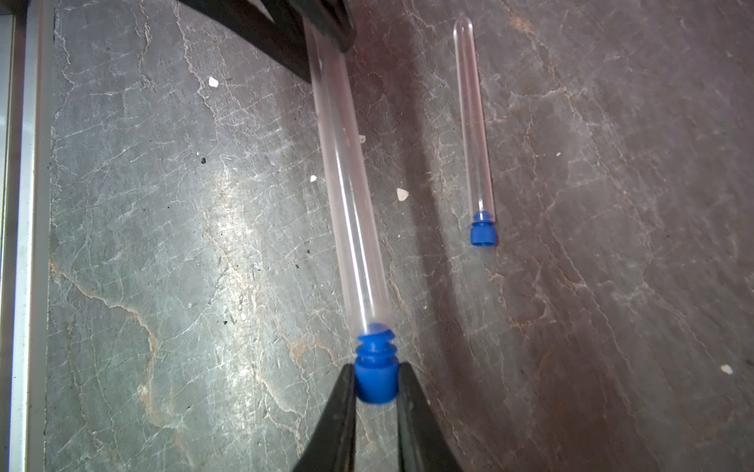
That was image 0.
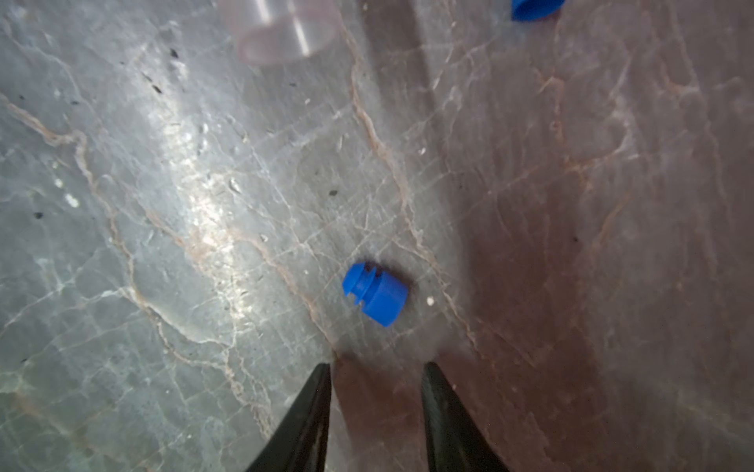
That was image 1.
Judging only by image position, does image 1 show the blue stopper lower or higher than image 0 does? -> higher
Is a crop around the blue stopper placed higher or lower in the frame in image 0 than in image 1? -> lower
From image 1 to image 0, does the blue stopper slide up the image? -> no
